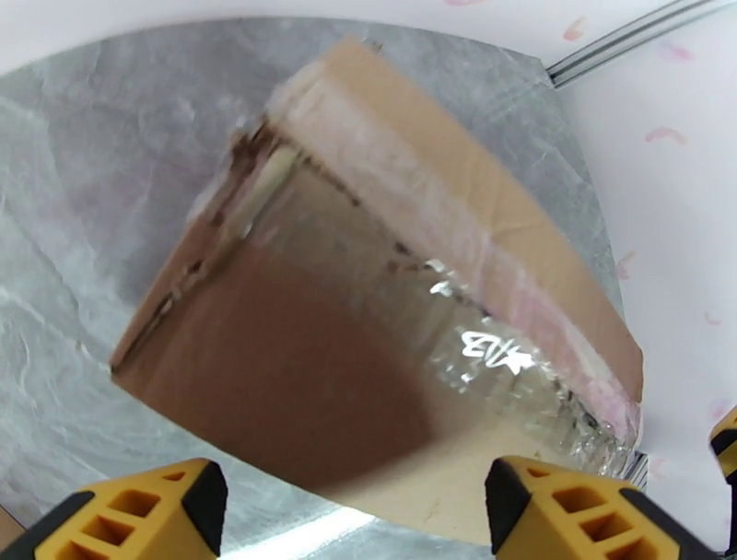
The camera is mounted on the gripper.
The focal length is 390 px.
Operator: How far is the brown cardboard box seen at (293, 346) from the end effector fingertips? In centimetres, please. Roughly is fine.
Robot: 4cm
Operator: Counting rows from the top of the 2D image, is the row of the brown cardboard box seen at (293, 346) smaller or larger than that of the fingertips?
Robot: smaller
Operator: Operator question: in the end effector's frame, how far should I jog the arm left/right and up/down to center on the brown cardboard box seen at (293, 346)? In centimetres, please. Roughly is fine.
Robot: left by 2cm, then up by 3cm
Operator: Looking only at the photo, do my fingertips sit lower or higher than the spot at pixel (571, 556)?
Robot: higher
